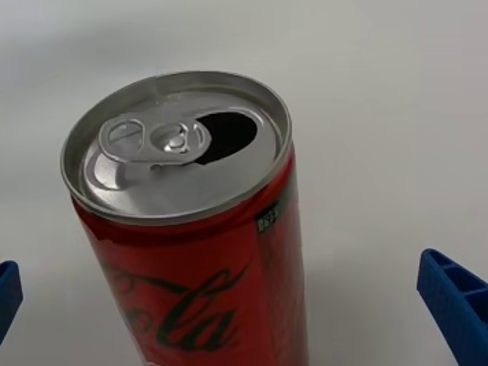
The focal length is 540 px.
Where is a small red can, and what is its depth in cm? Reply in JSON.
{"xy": [203, 280], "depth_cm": 11.1}
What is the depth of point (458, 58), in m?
0.31
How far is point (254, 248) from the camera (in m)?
0.11
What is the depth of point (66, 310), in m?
0.21
